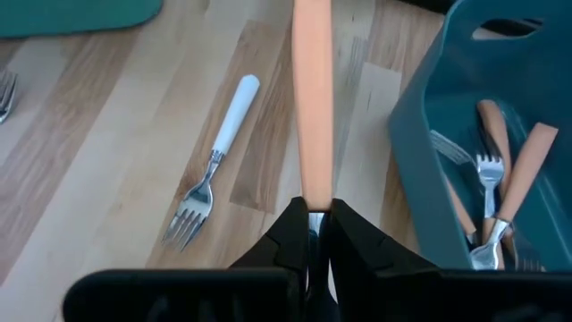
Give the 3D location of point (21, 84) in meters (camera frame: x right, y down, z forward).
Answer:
(-0.229, -0.066, 0.245)

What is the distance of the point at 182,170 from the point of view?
244mm

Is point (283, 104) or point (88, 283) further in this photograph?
point (283, 104)

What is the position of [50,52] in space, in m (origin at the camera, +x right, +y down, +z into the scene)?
(-0.216, -0.099, 0.259)

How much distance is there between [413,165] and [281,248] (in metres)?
0.195

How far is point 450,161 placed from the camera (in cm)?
28.6

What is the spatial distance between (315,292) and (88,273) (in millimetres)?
200

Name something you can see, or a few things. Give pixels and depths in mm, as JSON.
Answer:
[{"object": "orange-handled fork", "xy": [312, 97], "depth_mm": 96}]

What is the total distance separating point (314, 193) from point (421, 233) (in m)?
0.177

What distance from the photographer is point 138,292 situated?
3.4cm

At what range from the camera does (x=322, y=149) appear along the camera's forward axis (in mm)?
100

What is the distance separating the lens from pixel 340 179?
261 millimetres

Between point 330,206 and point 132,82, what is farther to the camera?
point 132,82

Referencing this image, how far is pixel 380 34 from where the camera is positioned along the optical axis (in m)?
0.321

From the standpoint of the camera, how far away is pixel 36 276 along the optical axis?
20.3 centimetres

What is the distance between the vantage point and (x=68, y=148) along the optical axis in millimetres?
235

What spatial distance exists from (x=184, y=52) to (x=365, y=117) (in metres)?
0.188

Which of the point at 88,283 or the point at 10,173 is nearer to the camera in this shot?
the point at 88,283
